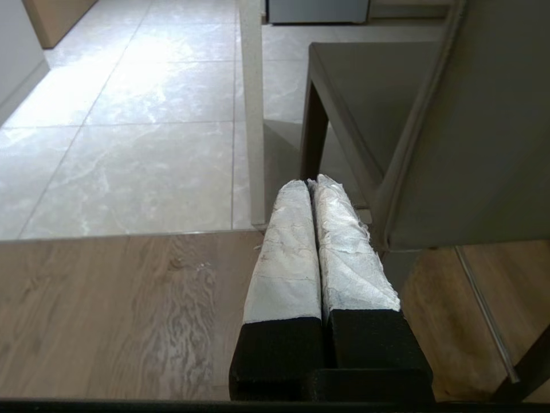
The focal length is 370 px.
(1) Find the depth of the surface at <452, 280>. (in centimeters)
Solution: ~98.4 cm
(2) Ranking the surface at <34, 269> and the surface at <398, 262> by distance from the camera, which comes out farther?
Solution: the surface at <34, 269>
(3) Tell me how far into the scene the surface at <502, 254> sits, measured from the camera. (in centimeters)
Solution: ~104.9 cm
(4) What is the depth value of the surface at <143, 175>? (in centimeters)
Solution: ~126.4 cm
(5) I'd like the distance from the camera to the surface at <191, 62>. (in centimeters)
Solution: ~192.9 cm
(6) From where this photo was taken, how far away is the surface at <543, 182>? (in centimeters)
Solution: ~30.6 cm
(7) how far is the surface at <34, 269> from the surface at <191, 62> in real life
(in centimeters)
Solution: ~133.6 cm
